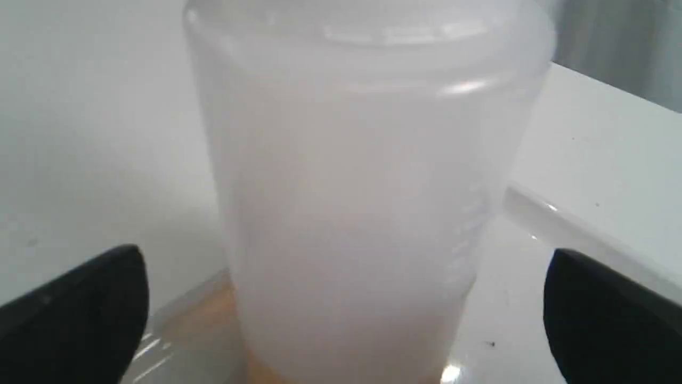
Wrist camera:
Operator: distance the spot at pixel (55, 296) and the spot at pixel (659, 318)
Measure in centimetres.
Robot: 10.8
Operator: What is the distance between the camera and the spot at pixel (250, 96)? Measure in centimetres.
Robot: 31.6
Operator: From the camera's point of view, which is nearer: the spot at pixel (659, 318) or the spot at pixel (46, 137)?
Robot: spot at pixel (659, 318)
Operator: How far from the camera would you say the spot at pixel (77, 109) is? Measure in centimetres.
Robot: 28.6
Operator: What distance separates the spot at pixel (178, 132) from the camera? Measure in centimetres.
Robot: 28.0
